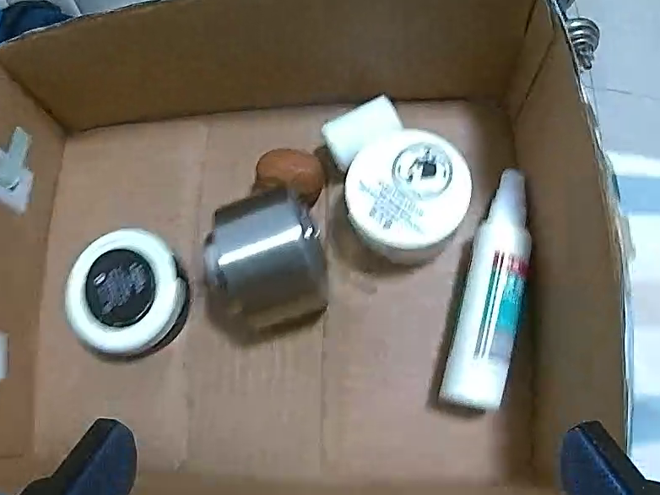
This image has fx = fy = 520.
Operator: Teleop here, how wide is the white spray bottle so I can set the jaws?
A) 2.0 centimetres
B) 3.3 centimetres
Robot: B)
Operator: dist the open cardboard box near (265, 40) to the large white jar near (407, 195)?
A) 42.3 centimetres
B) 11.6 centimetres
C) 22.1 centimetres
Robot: B)
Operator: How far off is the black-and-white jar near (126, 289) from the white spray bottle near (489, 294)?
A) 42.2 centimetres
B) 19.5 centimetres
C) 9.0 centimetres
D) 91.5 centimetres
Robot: B)
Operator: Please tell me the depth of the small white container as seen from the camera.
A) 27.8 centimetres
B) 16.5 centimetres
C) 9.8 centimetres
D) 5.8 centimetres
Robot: A)
